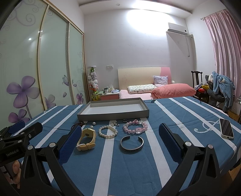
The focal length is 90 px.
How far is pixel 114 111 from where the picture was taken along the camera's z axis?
0.466 metres

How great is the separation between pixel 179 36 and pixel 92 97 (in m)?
3.163

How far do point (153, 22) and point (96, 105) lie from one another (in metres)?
2.802

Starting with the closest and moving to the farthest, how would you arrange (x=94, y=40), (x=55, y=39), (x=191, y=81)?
(x=55, y=39) < (x=94, y=40) < (x=191, y=81)

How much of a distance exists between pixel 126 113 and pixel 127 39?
234.1cm

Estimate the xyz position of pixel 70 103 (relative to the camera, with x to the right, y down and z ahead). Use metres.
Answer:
(-0.928, 0.103, 1.570)

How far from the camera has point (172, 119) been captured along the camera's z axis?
32.9cm

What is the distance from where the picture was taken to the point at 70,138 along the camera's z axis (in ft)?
0.247

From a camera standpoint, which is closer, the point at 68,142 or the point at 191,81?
the point at 68,142

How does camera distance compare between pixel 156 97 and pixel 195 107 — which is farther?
pixel 156 97

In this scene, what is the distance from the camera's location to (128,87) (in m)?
2.217

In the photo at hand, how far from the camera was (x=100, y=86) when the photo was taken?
2.407 meters

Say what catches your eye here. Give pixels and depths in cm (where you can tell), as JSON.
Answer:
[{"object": "grey tray", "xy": [113, 115], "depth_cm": 37.4}, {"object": "yellow watch", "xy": [87, 139], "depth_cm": 26.5}, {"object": "pearl bracelet", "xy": [108, 132]}, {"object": "bed", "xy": [158, 90], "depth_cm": 129.5}, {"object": "dark cuff bangle", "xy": [131, 144]}, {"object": "phone", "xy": [226, 129]}]

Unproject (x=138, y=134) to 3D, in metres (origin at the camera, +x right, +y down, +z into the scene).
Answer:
(0.058, 0.116, 0.272)

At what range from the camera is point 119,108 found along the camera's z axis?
50.0 centimetres

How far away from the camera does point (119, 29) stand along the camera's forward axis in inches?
78.82

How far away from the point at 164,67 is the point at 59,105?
8.229 feet

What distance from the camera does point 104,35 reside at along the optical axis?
2.055 metres
